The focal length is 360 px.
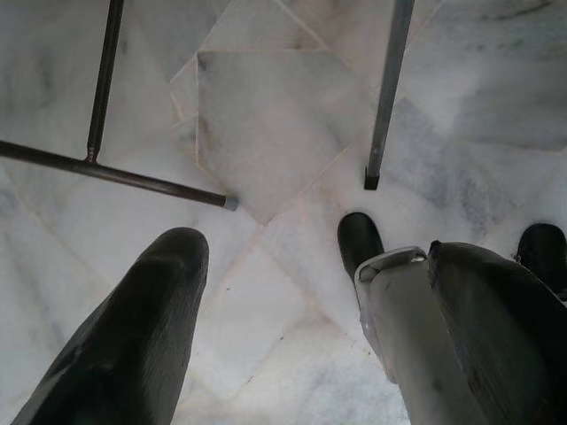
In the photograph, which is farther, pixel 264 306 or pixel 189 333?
pixel 264 306

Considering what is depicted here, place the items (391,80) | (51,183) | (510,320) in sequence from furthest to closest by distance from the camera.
1. (51,183)
2. (391,80)
3. (510,320)

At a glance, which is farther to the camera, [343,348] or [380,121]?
[343,348]

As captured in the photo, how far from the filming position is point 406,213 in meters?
0.620

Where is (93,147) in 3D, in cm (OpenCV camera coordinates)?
(-29.6, -10.1, 54.0)

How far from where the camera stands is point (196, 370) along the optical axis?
662mm

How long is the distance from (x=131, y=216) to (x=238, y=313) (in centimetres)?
27.1

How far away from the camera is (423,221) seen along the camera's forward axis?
0.617m

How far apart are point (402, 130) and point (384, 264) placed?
0.394 m

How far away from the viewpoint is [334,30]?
627mm

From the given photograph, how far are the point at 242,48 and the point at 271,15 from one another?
7.7cm

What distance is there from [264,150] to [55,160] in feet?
1.051

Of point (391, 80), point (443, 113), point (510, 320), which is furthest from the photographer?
point (443, 113)

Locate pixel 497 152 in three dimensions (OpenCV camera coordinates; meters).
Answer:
(0.350, -0.103, 0.605)

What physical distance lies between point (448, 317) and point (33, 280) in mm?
828

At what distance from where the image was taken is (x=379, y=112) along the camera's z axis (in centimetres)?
47.7

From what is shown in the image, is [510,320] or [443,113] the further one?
[443,113]

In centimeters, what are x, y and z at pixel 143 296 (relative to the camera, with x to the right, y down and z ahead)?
(-2.7, 1.5, 6.6)

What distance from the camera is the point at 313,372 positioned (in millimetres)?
637

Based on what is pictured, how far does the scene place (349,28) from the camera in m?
0.624

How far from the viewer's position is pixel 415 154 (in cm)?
61.8

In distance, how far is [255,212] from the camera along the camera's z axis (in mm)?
646

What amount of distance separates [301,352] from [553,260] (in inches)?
17.22
